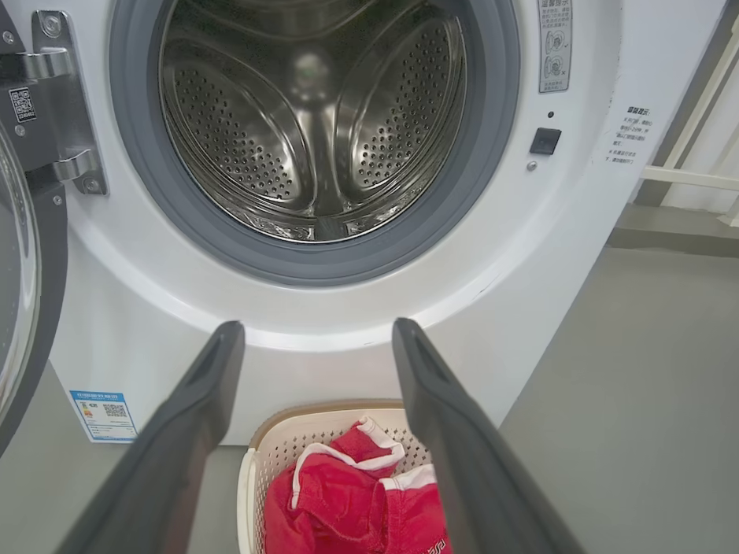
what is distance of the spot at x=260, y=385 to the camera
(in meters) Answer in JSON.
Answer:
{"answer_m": 0.484}
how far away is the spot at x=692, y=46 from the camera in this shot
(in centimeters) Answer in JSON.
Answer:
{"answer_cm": 32.5}
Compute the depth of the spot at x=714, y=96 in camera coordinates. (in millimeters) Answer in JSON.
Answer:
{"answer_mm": 1190}
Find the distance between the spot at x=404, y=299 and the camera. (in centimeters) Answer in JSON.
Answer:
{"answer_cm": 45.7}
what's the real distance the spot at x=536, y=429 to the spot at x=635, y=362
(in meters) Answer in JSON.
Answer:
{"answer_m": 0.343}
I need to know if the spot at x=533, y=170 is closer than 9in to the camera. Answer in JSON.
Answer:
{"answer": false}
